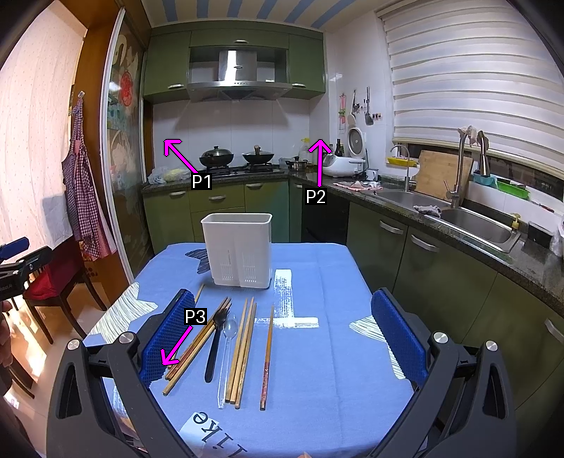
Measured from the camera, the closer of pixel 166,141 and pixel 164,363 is pixel 164,363.
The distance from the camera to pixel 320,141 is 213.2 centimetres.
